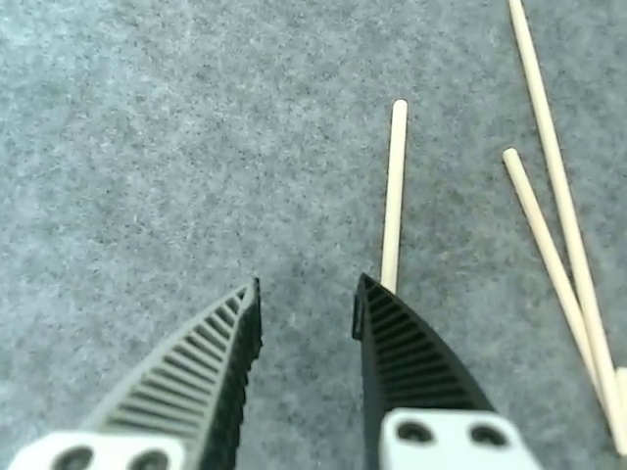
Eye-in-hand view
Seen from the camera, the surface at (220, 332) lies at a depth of 10.5 cm.
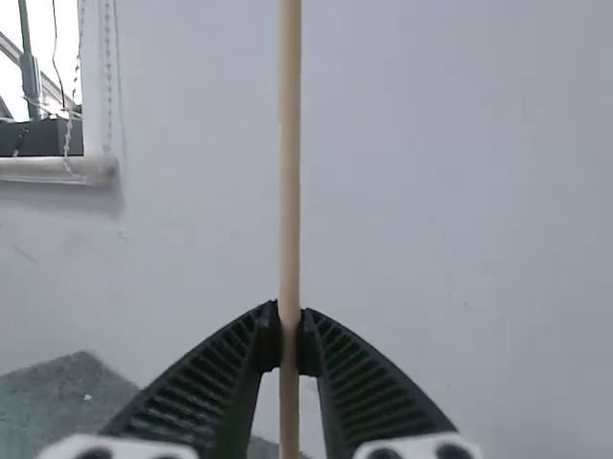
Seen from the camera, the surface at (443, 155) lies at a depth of 33.1 cm.
